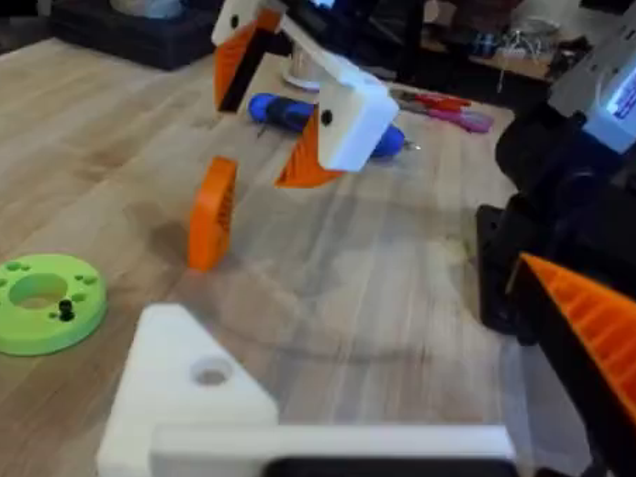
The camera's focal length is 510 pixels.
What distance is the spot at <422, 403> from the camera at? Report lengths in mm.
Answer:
358 millimetres
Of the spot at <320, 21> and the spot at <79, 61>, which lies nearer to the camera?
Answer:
the spot at <320, 21>
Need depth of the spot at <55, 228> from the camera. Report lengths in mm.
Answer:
430 millimetres
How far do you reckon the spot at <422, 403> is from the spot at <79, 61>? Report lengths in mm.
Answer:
705 millimetres
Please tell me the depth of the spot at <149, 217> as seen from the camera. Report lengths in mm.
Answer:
469 millimetres
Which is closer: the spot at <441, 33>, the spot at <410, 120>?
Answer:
the spot at <410, 120>
